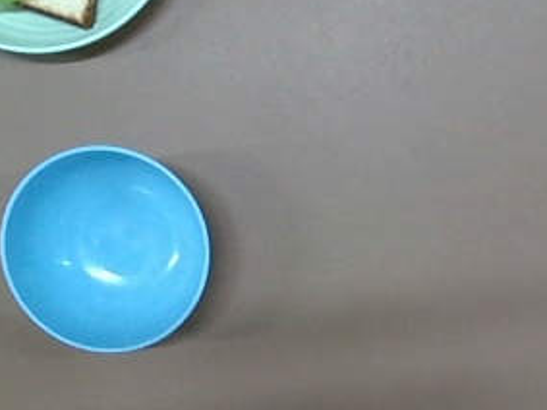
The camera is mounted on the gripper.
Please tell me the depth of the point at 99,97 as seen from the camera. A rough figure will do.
Approximately 54 cm
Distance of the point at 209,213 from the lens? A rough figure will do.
Approximately 54 cm
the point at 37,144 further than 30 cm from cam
Yep
